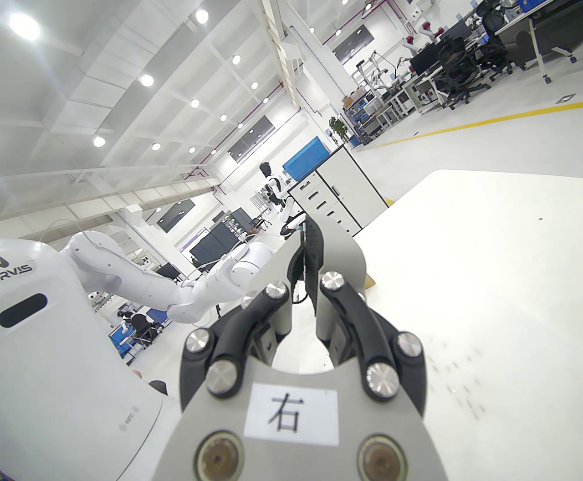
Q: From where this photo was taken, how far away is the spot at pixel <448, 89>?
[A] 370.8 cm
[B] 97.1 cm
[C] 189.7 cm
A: [A]
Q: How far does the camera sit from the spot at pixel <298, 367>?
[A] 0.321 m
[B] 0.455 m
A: [B]
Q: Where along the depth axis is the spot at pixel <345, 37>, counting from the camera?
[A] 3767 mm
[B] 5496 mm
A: [B]
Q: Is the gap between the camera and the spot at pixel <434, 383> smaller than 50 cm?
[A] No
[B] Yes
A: [B]
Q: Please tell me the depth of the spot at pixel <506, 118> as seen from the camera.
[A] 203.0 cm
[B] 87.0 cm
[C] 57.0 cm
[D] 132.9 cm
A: [A]
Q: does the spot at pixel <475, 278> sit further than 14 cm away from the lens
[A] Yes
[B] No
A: [A]
